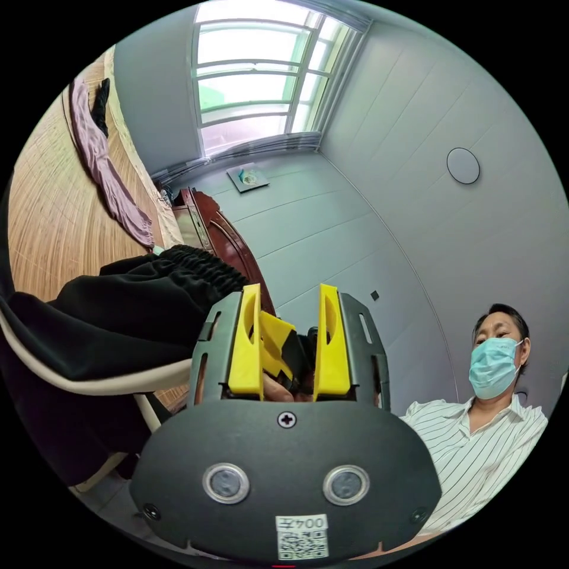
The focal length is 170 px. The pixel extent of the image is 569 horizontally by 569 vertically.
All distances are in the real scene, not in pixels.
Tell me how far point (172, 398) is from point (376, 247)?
110.37 inches

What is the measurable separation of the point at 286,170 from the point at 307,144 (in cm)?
86.2

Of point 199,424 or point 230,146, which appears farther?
point 230,146

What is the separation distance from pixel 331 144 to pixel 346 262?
7.877ft

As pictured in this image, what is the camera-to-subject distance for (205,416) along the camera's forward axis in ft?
0.147

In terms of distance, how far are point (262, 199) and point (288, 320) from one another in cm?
171.0

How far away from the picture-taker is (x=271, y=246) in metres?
2.012

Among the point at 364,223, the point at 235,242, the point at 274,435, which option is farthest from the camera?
the point at 364,223

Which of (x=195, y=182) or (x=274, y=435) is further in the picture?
(x=195, y=182)

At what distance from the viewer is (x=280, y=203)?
221.2cm

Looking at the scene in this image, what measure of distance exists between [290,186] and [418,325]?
9.783 ft

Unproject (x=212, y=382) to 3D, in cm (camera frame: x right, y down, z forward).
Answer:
(-3.2, 4.0, 6.1)

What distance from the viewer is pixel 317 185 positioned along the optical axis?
246.2 centimetres

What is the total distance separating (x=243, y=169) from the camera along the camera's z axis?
227.7 centimetres

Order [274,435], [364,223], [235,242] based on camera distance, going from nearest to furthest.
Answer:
[274,435]
[235,242]
[364,223]

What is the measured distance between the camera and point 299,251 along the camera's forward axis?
205.7 cm

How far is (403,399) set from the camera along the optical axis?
1.772 m

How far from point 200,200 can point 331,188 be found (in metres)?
2.083

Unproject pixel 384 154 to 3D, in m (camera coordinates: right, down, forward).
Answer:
(1.487, -2.032, 1.756)

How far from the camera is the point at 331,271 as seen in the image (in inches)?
81.14

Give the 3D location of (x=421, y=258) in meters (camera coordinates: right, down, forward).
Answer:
(2.184, -0.504, 2.148)

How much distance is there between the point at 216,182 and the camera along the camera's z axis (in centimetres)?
214.0

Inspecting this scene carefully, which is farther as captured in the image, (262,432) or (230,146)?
(230,146)
